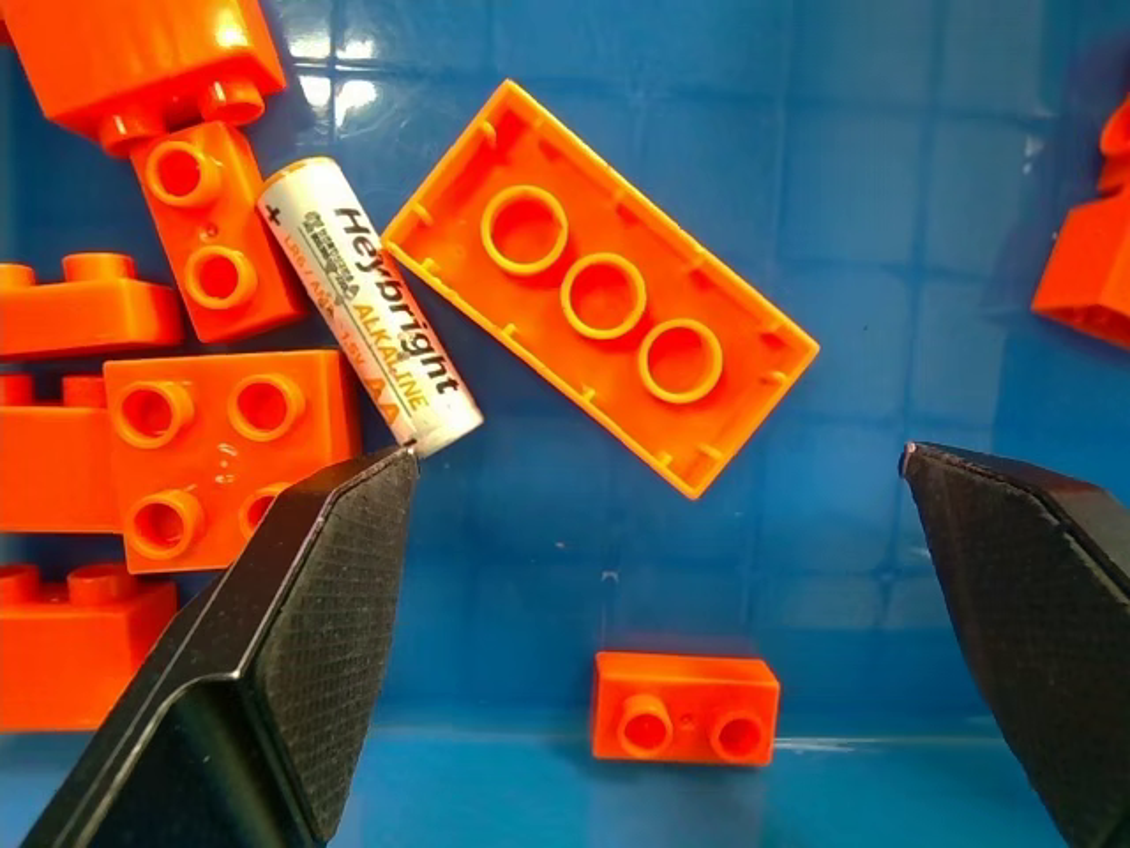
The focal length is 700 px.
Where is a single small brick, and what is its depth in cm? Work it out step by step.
Position in the image: (685, 704)
Edge pixels: (591, 704), (776, 713)
Size in pixels = sqrt((776 - 591)**2 + (713 - 704)**2) = 185 px
Real size ~ 3.3 cm
Depth = focal length * real size / size in pixels = 700 * 3.3 / 185 = 12.5 cm
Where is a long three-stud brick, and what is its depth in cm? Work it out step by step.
Position in the image: (601, 310)
Edge pixels: (442, 159), (761, 422)
Size in pixels = sqrt((761 - 442)**2 + (422 - 159)**2) = 413 px
Real size ~ 6.6 cm
Depth = focal length * real size / size in pixels = 700 * 6.6 / 413 = 11.2 cm
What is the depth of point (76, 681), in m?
0.108
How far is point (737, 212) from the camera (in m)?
0.126
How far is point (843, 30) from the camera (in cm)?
12.6
